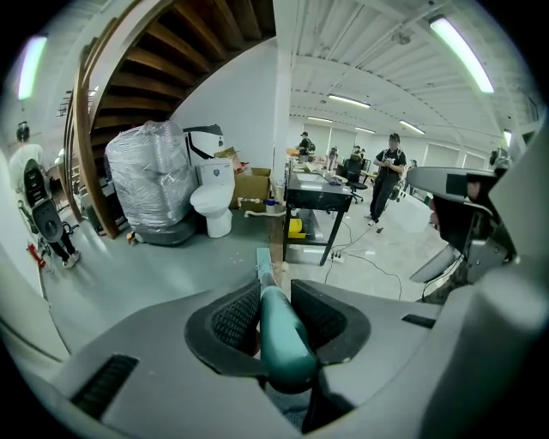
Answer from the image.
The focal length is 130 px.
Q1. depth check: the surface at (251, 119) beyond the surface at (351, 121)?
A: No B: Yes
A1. A

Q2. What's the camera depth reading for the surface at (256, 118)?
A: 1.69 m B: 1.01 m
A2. A

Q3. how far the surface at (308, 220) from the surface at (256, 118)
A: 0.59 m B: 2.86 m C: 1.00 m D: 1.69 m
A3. D

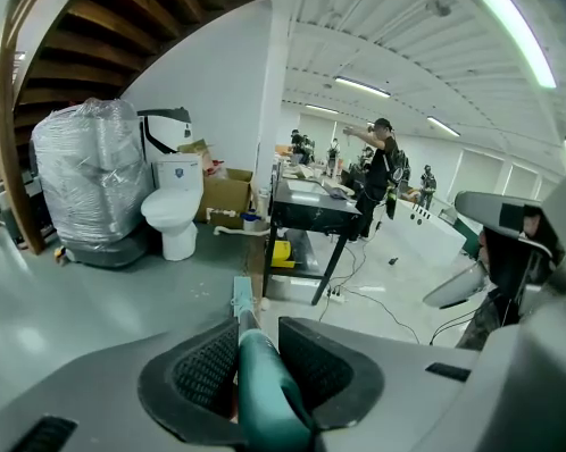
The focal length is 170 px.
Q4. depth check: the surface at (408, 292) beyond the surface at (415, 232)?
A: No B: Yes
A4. A

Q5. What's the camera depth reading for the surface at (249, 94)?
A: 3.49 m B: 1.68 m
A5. B

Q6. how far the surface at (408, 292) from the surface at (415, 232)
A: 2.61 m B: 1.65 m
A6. B

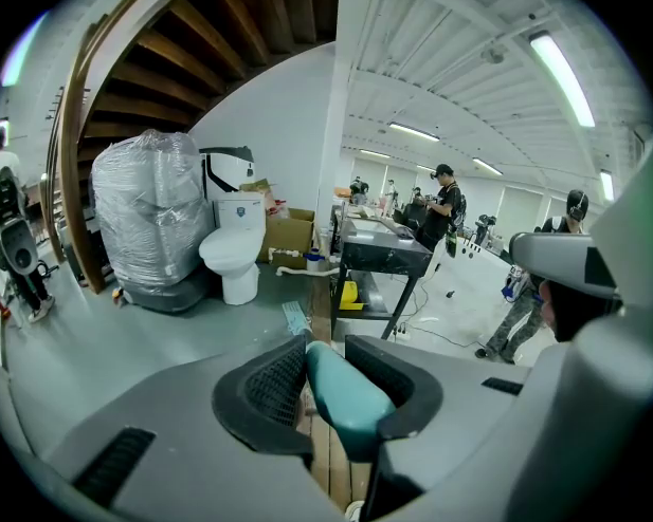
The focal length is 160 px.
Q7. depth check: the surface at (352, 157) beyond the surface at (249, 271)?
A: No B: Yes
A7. B

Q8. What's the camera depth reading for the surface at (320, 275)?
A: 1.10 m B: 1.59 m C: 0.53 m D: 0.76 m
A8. B

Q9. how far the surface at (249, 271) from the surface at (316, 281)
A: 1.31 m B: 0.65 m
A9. B

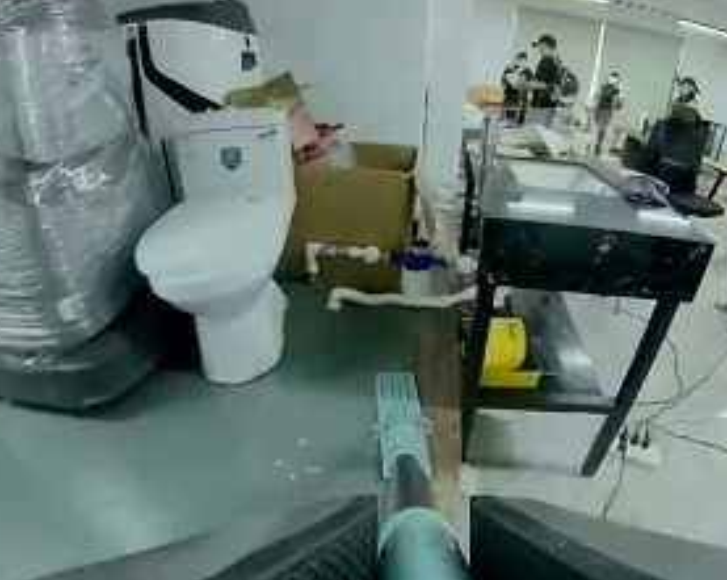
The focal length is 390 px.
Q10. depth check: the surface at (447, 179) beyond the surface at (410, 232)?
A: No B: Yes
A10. B

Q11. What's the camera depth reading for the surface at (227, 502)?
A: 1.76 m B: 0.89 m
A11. B

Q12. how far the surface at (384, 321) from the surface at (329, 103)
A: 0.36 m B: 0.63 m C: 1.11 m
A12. C

